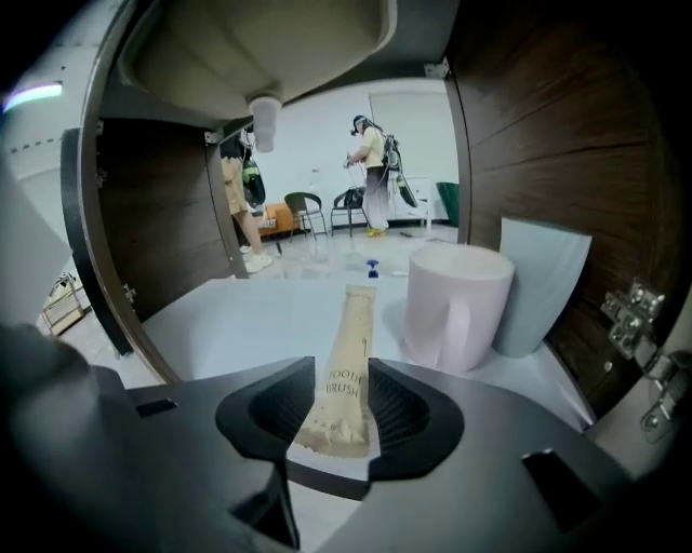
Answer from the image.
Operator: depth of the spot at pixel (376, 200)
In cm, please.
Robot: 180.0 cm
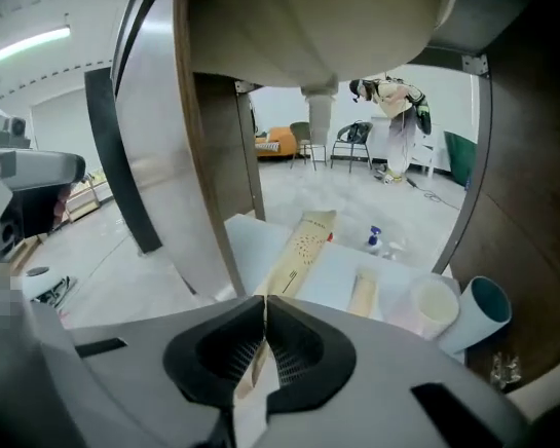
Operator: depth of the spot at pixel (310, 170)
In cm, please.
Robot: 220.9 cm
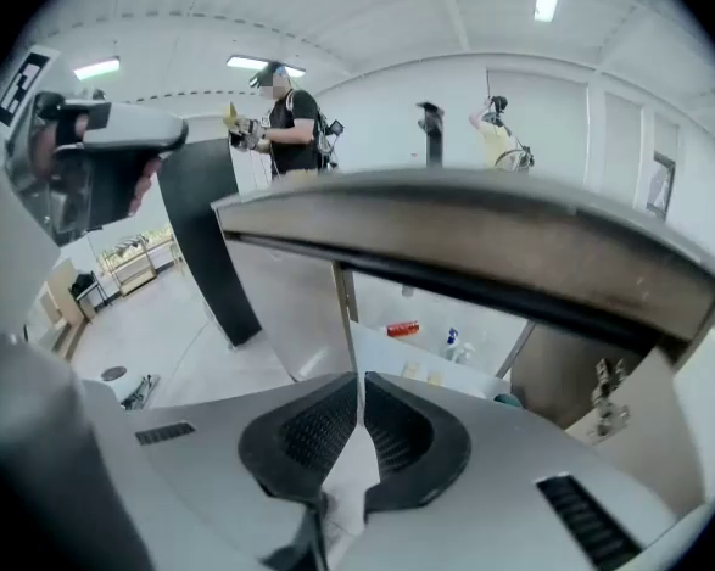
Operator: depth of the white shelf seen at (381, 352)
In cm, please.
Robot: 63.6 cm
